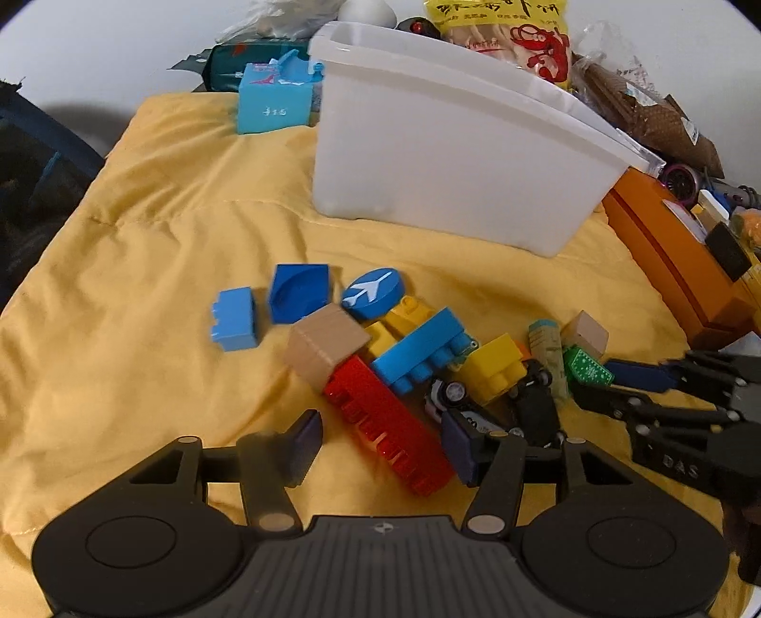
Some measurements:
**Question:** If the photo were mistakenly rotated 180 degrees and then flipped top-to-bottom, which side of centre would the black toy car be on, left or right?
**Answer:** Left.

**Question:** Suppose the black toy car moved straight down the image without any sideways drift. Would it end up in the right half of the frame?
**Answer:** Yes.

